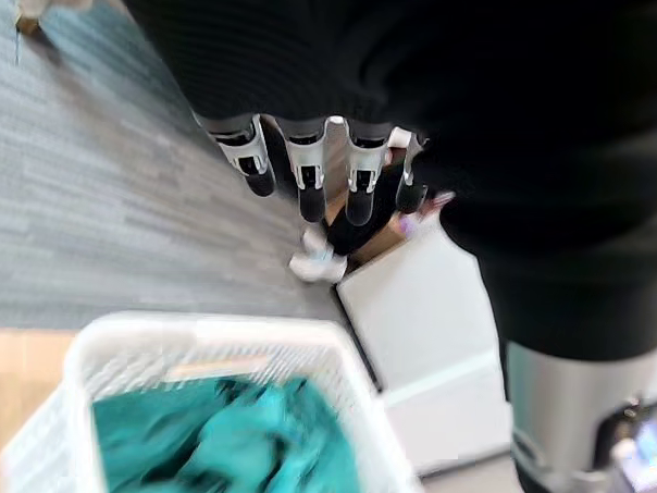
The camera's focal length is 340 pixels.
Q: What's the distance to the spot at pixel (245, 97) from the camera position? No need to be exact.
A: roughly 3 inches
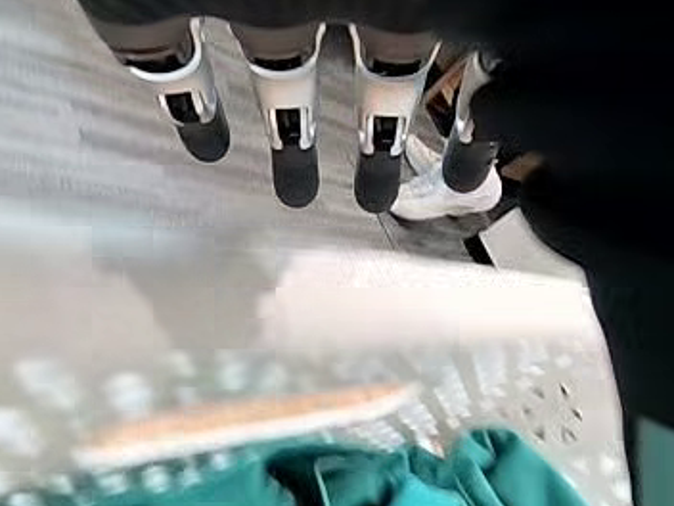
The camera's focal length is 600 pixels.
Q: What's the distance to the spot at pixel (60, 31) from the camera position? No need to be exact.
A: roughly 34 inches
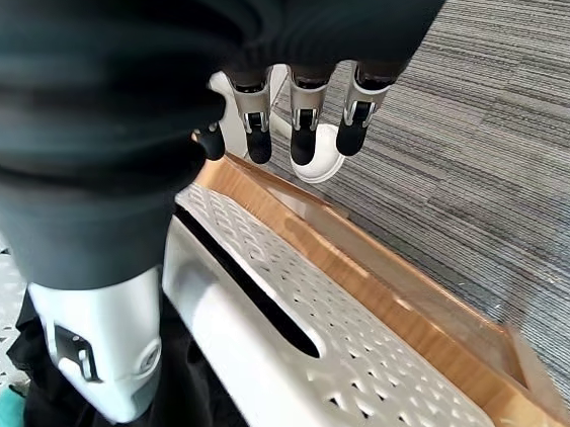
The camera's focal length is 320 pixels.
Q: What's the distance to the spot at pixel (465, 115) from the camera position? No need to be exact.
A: roughly 23 inches
